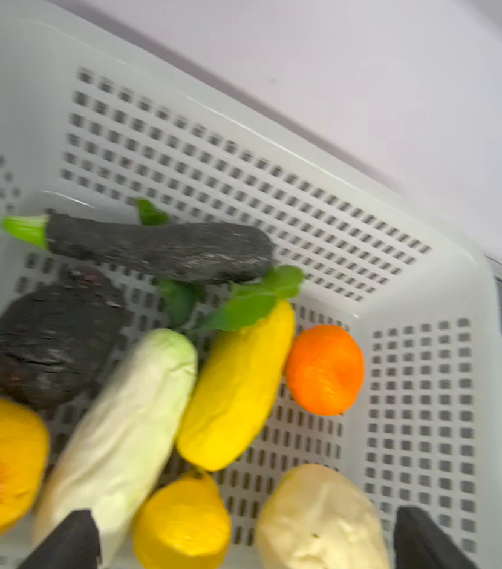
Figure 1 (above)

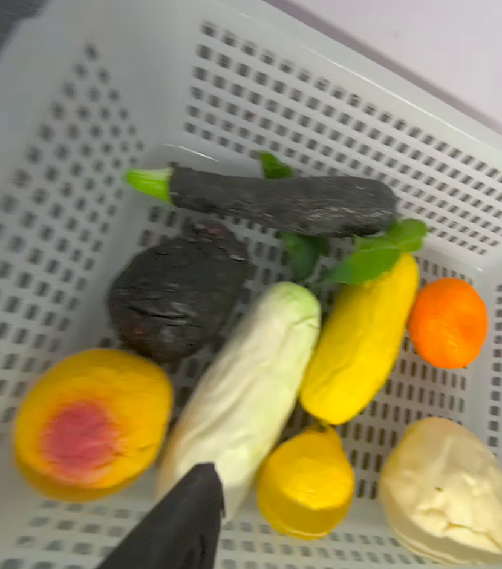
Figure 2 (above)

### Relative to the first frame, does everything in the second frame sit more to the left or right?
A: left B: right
B

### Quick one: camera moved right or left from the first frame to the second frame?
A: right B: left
B

